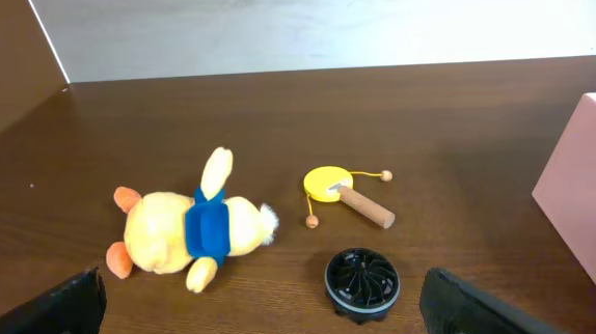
For alignment with the yellow plush duck at (x=205, y=228), the direction of travel is left.
The yellow disc at (x=324, y=176) lies roughly 0.261 m from the fingertips.
The forward offset of the yellow plush duck at (x=205, y=228) from the gripper's fingertips along the gripper's axis is 0.143 m.
